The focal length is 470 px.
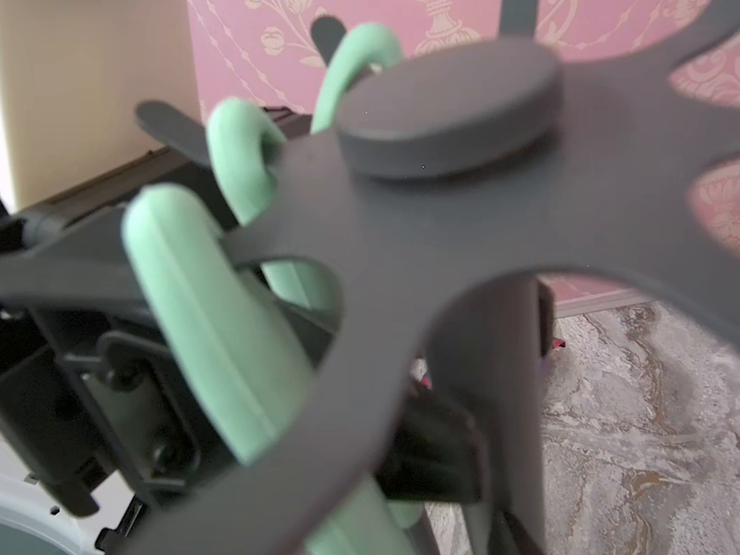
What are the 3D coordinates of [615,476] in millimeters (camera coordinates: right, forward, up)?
(214, 412, -161)

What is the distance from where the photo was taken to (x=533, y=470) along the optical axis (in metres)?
0.078

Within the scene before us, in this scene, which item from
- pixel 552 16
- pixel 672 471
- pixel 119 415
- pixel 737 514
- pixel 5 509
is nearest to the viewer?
pixel 119 415

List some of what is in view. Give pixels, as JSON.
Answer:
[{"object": "spatula", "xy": [206, 329]}]

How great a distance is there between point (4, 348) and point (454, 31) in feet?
1.445

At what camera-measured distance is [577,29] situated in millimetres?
433

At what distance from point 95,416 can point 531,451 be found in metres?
0.081

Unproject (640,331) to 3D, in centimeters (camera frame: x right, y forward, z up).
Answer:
(29.2, 50.8, -5.4)

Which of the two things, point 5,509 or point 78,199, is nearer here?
point 78,199

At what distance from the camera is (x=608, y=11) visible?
0.424 metres

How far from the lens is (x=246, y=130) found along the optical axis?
65 mm

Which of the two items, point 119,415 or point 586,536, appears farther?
point 586,536

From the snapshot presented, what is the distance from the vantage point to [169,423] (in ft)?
0.324

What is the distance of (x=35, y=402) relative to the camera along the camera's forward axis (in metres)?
0.097

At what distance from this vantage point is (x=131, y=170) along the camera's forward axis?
0.109 meters

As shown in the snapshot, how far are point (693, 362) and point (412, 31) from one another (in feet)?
1.333

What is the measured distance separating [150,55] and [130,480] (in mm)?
88

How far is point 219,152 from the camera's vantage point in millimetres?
65
